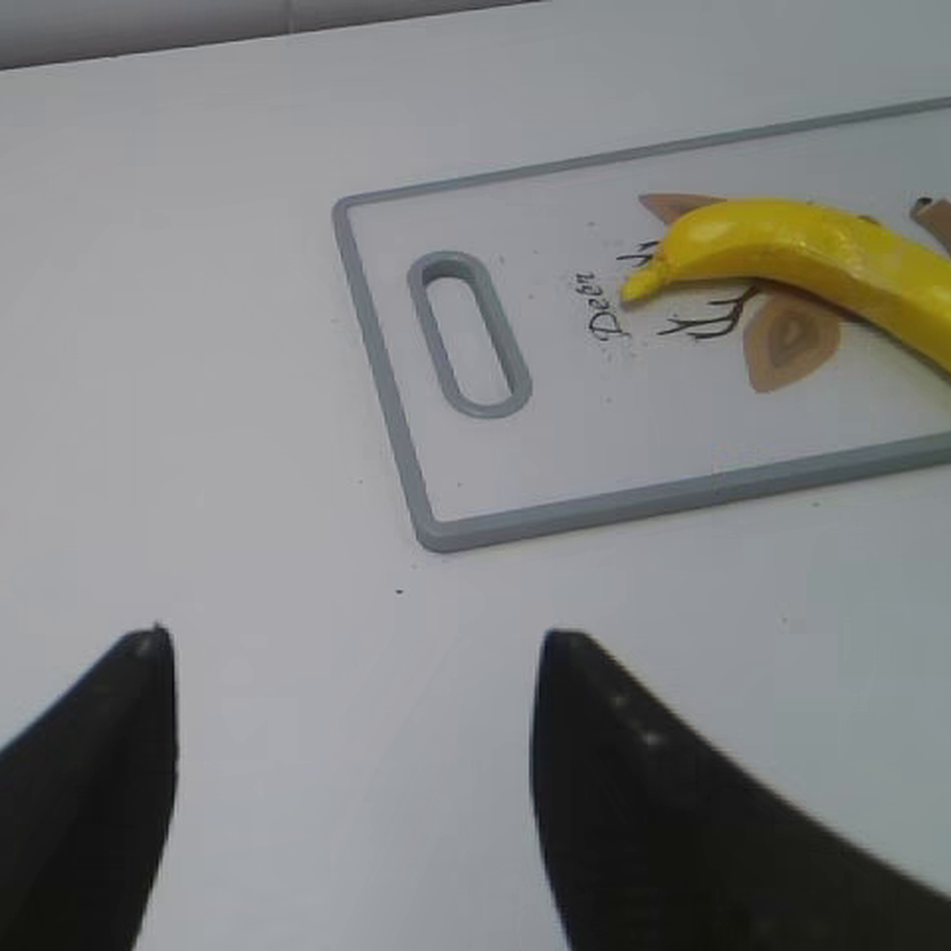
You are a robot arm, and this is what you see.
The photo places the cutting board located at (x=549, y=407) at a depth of 0.425 m.
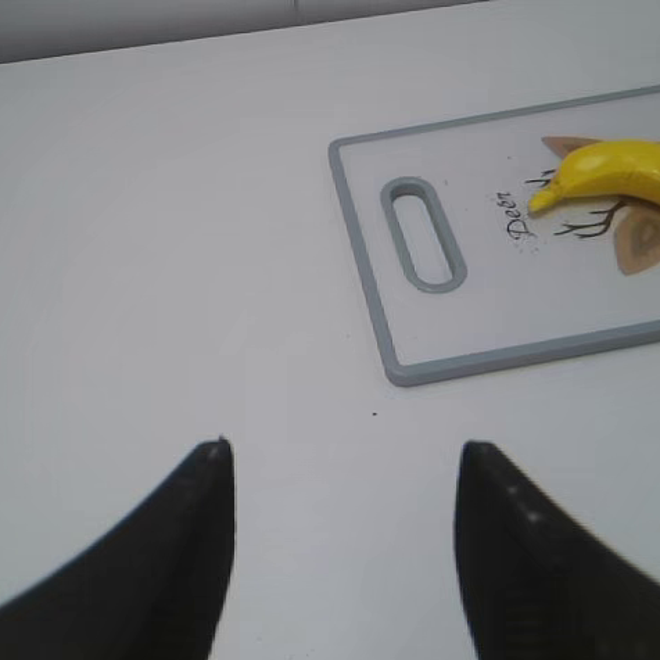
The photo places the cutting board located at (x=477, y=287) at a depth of 0.426 m.
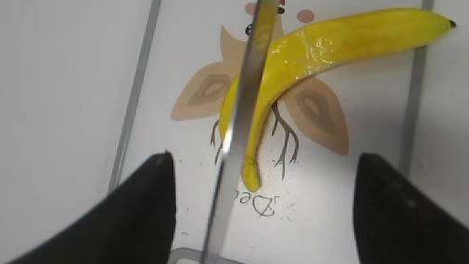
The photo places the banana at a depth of 0.312 m.
